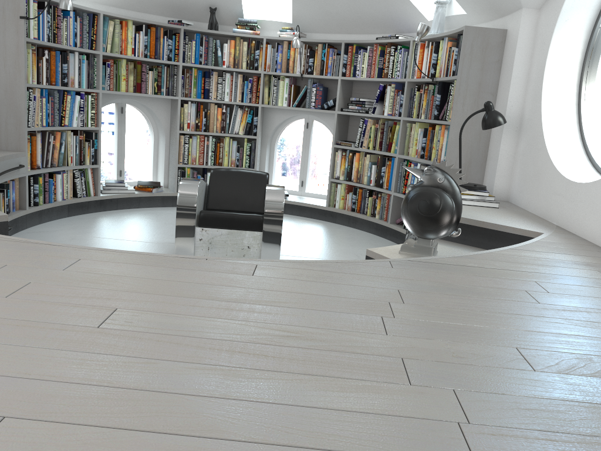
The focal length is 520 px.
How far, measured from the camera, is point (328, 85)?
622 centimetres

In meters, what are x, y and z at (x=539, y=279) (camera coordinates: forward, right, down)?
(2.11, 0.97, 0.28)

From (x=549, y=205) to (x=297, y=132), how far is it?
26253mm

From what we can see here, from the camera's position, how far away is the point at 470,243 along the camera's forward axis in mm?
3311

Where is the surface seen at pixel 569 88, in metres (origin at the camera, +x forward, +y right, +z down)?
(3.75, 1.94, -0.87)

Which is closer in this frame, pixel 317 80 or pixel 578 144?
pixel 578 144

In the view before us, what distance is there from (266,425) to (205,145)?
543cm

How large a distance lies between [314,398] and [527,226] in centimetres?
254

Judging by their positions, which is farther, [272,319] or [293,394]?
[272,319]

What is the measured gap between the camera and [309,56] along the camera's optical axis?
5980 millimetres

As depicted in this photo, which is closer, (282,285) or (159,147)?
(282,285)

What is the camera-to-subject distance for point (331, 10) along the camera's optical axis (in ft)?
19.0

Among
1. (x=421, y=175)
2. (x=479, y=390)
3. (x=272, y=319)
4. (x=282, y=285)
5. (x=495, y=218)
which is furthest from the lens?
(x=495, y=218)

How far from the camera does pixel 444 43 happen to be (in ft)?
15.4

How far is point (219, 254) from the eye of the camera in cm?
406

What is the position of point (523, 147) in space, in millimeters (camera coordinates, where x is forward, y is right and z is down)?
(4009, 1716, -479)

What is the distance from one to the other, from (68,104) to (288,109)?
2535 mm

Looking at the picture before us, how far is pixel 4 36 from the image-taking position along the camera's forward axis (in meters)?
4.38

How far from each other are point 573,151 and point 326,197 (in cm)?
341

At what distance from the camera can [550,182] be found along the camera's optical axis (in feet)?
11.5

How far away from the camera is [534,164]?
12.3ft

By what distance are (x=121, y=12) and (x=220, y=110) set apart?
149 centimetres

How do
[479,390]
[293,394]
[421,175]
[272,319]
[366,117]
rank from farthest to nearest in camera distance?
[366,117]
[421,175]
[272,319]
[479,390]
[293,394]
